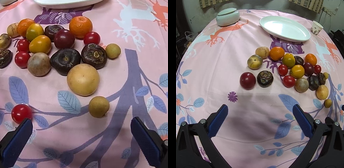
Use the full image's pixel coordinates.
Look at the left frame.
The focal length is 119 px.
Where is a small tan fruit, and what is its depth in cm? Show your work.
Position in the image: (99, 106)
Edge pixels: (91, 115), (105, 97)
Apparent span = sqrt((105 - 91)^2 + (115 - 97)^2) = 23 px
Physical span: about 2.9 cm
Distance = focal length * physical span / apparent span = 119 * 2.9 / 23 = 15.0 cm
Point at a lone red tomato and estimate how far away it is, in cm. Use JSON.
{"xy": [21, 113], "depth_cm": 14.4}
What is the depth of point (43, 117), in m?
0.16
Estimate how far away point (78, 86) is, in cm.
15.6
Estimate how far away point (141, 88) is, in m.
0.17
